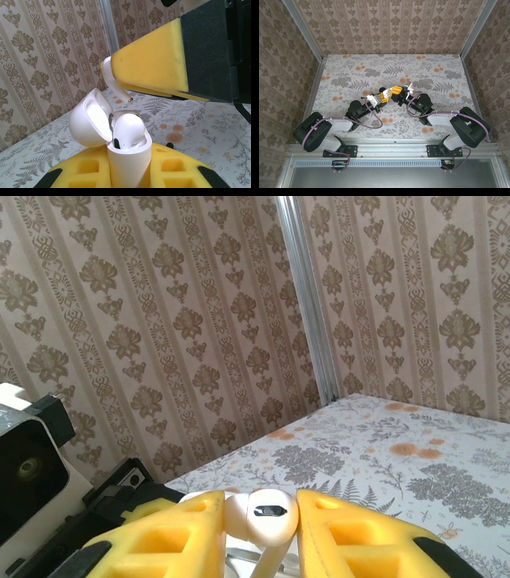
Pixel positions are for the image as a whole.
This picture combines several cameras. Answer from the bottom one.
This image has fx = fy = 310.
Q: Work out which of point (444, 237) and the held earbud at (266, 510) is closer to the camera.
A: the held earbud at (266, 510)
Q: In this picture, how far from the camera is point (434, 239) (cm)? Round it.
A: 51 centimeters
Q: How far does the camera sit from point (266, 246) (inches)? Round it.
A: 30 inches
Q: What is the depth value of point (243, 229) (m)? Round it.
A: 0.73 meters
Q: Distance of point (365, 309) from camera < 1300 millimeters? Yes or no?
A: yes
